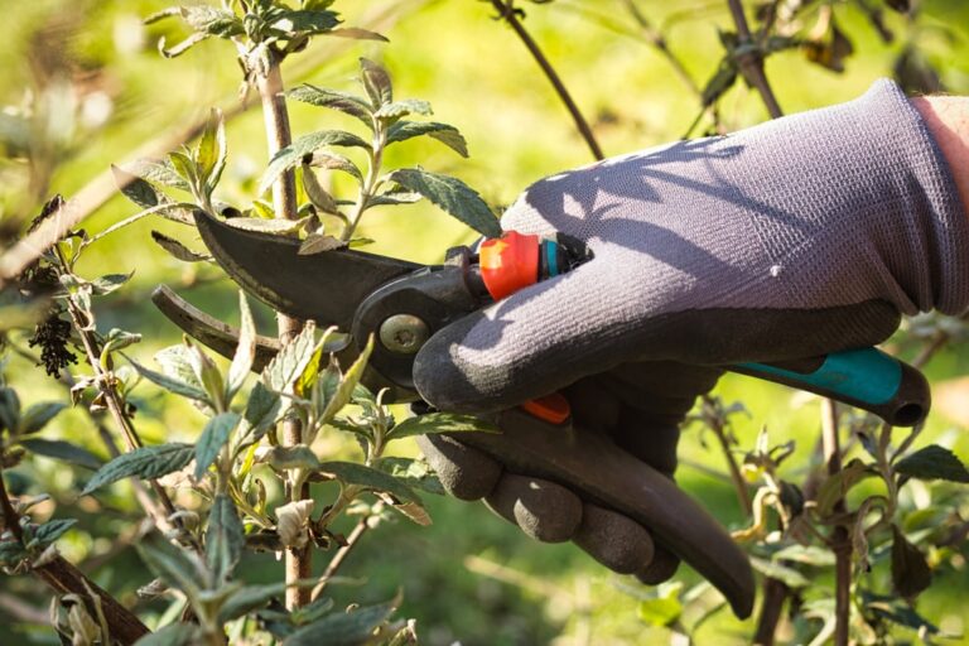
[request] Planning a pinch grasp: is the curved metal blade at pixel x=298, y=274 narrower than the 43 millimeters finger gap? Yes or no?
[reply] Yes.
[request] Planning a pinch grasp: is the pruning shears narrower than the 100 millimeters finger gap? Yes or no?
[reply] Yes.
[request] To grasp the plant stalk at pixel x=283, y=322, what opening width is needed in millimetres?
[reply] 7 millimeters.
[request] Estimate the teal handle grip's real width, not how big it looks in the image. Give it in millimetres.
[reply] 16 millimeters.
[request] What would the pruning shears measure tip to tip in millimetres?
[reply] 208 millimeters.
